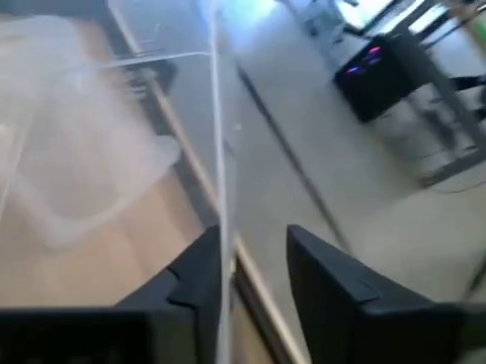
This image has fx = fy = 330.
depth check: the point at (85,164) vs the point at (471,109), which is farther
Answer: The point at (471,109)
How far off is the point at (163,263) from whoever took this picture?
Answer: 0.38m
How much is the distance from the point at (344,118) to the point at (30,211)?
Answer: 2.58m
